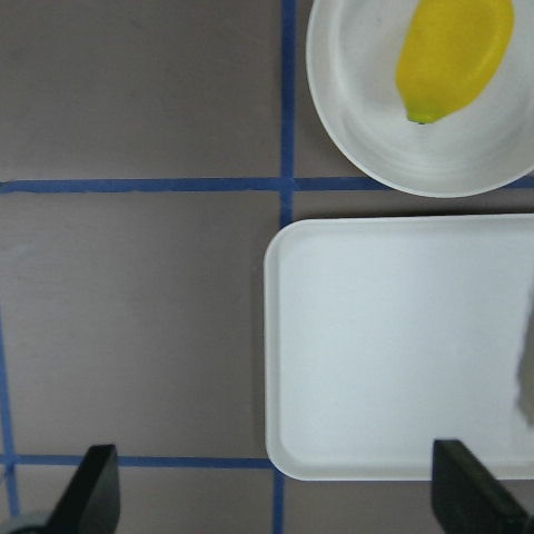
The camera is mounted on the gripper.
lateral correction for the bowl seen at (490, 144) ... 173 mm to the right
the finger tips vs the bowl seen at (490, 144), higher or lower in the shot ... lower
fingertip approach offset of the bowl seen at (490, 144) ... 229 mm
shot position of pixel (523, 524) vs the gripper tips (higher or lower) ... lower
